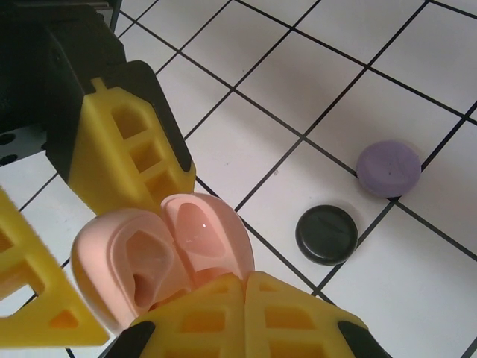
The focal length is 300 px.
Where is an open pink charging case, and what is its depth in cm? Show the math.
Position in the image: (160, 250)
Edge pixels: (79, 287), (239, 218)
Size in pixels = √((239 − 79)² + (287 − 218)²) = 174 px
Actual size ≈ 4.6 cm
Depth = focal length × actual size ÷ size in pixels = 300 × 4.6 ÷ 174 = 7.9 cm
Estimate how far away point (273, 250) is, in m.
0.260
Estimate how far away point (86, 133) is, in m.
0.087
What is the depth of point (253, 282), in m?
0.082
